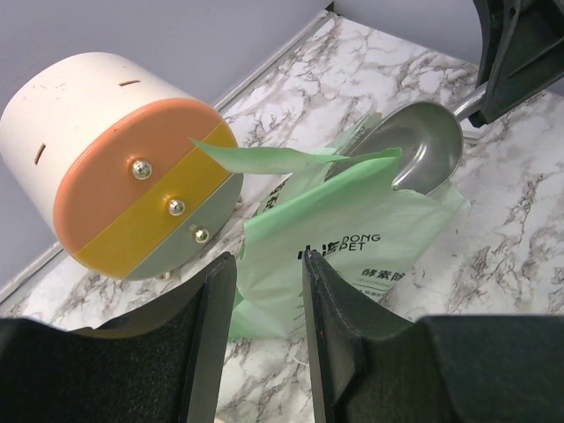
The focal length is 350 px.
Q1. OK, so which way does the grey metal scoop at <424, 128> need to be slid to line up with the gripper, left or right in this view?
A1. left

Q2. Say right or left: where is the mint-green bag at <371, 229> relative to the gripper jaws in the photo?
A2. right

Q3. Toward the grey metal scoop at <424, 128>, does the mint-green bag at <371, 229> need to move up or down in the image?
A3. up

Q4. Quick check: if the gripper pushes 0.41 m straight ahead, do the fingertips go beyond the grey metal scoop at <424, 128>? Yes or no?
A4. yes

